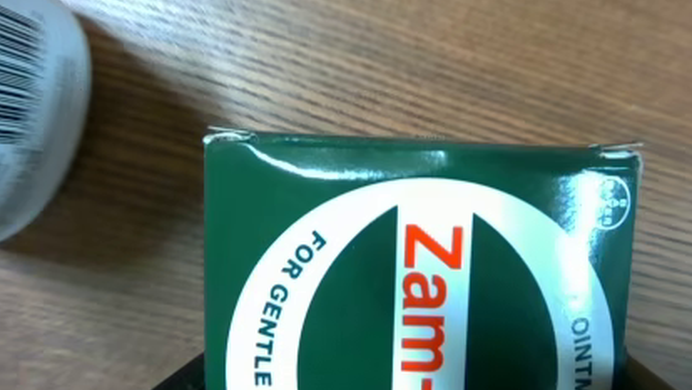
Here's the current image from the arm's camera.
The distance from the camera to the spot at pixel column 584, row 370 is 0.073 metres.
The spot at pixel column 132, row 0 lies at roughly 0.145 metres from the camera.
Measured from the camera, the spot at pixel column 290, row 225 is 0.074 metres away.
